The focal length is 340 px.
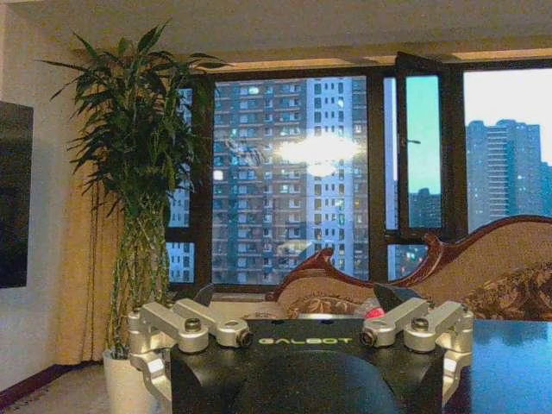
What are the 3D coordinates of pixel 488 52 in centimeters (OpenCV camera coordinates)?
(151.1, -112.7, 239.4)

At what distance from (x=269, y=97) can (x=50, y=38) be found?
4.851ft

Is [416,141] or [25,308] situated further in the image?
[416,141]

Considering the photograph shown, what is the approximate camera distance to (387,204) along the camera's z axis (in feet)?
8.410

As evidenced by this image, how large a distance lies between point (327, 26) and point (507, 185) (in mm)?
1740

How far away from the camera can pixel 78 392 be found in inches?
78.34

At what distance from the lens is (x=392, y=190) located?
8.419 feet

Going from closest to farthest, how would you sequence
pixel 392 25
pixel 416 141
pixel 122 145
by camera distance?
pixel 122 145, pixel 392 25, pixel 416 141

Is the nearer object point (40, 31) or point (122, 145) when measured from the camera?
point (122, 145)

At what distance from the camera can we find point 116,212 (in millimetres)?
2354

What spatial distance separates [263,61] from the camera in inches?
99.44

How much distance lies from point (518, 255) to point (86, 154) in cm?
222.4

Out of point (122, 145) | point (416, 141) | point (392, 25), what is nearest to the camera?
point (122, 145)

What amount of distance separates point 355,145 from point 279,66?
0.853m

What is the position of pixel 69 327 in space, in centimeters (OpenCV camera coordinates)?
(-132.8, 75.1, 217.2)

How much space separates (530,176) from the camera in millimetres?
2477

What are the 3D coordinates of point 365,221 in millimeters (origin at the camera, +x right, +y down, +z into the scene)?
(681, 80, 2593)

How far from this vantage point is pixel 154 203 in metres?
1.790

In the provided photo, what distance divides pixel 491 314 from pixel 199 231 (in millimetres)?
1988

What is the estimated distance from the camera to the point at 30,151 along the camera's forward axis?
1692 mm

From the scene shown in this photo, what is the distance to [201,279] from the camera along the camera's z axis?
101.39 inches

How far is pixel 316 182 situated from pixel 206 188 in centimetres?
86.3
